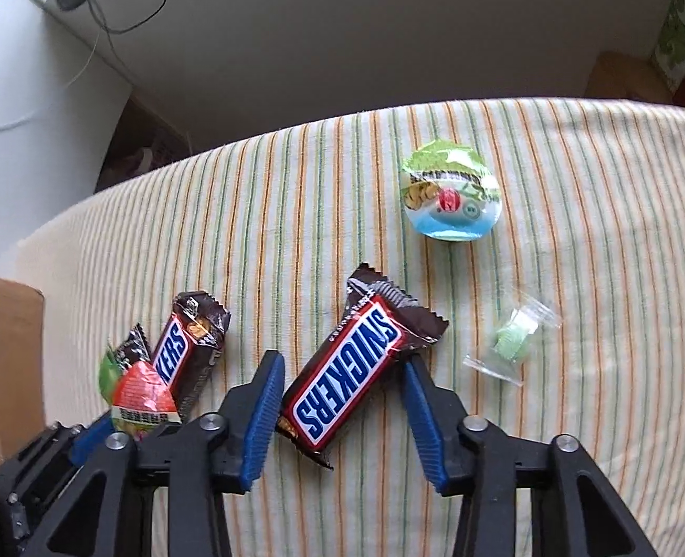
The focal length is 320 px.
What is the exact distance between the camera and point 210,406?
13.9cm

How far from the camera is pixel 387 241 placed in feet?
0.439

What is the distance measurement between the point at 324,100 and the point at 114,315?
581 mm

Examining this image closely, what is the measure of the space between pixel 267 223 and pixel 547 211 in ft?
0.423

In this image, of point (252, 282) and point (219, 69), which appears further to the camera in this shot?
point (219, 69)

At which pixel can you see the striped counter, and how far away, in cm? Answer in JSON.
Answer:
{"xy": [598, 262], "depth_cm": 10.6}

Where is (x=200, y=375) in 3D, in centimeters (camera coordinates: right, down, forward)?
(-6.5, 4.5, 13.4)

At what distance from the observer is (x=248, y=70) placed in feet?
1.624

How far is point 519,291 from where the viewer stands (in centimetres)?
11.5

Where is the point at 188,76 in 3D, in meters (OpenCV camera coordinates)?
(-0.298, -0.391, 0.488)

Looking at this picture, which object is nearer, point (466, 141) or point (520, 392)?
point (520, 392)

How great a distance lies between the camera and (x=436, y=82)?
52.9 cm

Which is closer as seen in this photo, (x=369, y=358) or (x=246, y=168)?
(x=369, y=358)

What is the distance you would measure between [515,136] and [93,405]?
11.92 inches

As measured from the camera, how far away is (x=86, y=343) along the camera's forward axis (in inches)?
6.94

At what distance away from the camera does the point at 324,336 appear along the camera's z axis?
0.434ft

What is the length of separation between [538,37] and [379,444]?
65.4 cm

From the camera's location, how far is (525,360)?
109 mm
